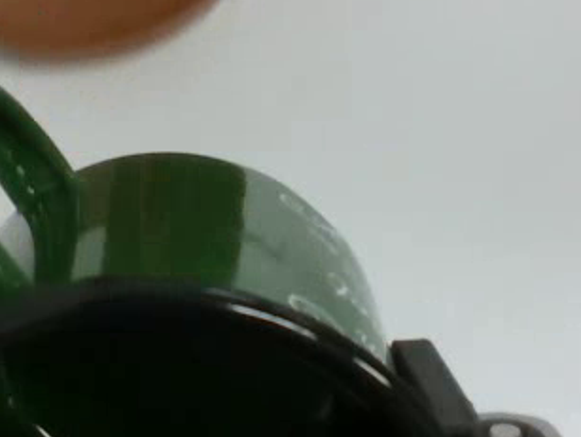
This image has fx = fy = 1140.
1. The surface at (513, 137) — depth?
40.1 cm
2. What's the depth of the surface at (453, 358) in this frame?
37.9 cm
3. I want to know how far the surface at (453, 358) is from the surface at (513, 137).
8.0 cm
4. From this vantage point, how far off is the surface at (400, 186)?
39.5 cm
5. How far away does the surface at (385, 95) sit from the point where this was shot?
40.4 cm
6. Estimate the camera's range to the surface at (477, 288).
38.6 cm
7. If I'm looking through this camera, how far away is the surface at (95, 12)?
39.4 cm
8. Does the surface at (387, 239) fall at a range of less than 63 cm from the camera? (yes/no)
yes
